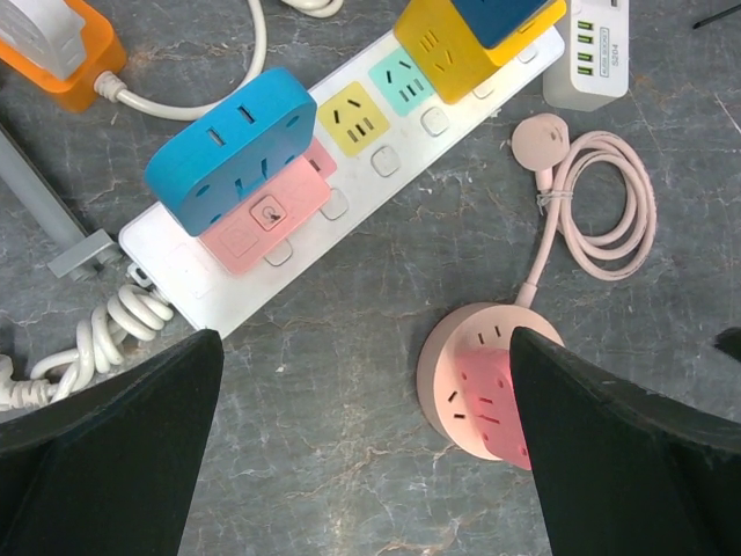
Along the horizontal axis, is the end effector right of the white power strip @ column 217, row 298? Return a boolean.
true
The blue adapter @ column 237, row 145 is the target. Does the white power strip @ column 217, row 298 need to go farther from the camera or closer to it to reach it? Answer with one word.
closer
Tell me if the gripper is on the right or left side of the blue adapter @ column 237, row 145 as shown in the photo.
right
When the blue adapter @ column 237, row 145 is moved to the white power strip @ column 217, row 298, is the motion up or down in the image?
down
